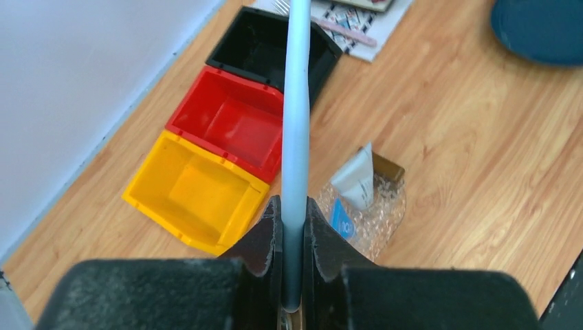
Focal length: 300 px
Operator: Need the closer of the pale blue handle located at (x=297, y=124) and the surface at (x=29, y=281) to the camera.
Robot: The pale blue handle located at (x=297, y=124).
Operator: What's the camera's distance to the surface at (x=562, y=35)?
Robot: 404 mm.
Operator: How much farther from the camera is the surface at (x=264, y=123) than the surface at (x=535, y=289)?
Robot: 161 mm.
